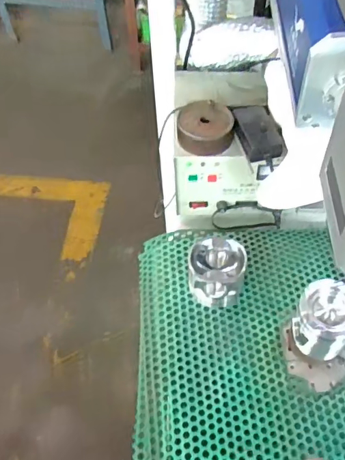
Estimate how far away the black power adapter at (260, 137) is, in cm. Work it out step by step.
Endpoints: (248, 105), (268, 161)
True size ≈ 8.6 cm
Size in the image = sqrt((268 - 248)^2 + (161 - 105)^2) = 59 px
Focal length ≈ 460 px
Distance = focal length * true size / size in the image = 460 * 8.6 / 59 = 67.1 cm
